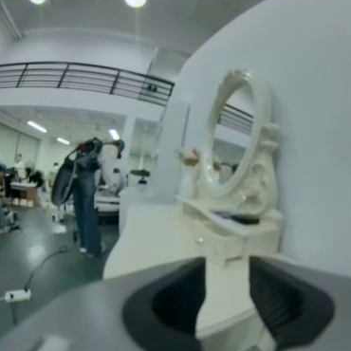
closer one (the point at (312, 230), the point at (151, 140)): the point at (312, 230)
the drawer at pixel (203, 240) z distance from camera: 34.2cm
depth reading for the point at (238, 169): 50.5cm
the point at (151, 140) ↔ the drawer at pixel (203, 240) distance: 392.4cm
